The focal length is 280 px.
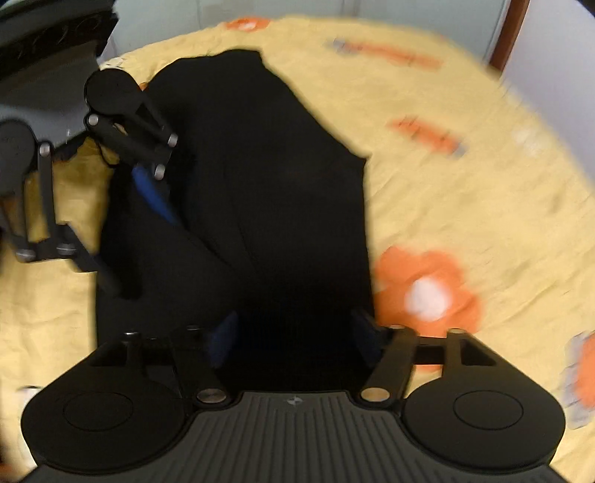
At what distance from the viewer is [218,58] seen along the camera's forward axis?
307 mm

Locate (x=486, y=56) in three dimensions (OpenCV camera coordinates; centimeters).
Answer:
(88.8, -90.0, 83.2)

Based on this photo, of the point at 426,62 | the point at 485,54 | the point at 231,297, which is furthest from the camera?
the point at 485,54

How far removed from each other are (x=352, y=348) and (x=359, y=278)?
1.91 inches

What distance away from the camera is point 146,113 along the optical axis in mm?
174

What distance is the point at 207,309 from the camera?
14.9 centimetres

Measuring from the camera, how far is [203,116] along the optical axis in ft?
0.790

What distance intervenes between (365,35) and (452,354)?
0.548m

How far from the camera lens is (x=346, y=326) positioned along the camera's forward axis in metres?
0.146

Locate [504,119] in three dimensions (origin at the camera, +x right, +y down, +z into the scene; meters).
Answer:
(0.319, -0.198, 0.304)

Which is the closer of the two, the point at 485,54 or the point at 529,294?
the point at 529,294

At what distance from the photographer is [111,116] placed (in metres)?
0.147

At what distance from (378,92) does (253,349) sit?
0.314m

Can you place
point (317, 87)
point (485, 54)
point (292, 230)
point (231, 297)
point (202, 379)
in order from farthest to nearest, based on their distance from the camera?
point (485, 54) > point (317, 87) > point (292, 230) > point (231, 297) > point (202, 379)

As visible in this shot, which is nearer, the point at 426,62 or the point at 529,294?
the point at 529,294

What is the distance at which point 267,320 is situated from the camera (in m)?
0.145

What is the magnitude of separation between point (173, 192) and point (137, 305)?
0.296 ft

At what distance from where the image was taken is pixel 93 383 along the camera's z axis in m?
0.049

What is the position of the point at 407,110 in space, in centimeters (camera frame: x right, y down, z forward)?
(13.1, -16.2, 28.0)

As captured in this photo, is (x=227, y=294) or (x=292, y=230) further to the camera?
(x=292, y=230)

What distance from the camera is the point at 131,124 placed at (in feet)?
0.540

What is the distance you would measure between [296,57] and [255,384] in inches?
15.65
